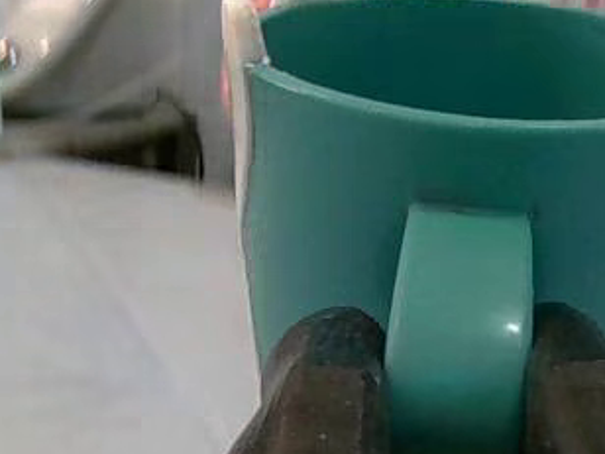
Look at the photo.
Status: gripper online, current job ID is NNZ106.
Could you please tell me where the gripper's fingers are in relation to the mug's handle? The dark gripper fingers are on either side of the mug's handle.
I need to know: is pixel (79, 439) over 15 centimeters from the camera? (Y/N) Y.
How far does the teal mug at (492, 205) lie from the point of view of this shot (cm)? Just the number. 9.4
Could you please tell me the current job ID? The job ID is NNZ106.
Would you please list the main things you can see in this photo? A teal mug, dark gripper fingers and a white surface.
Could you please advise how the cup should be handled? Please grip it gently but firmly by the handle and keep it upright.
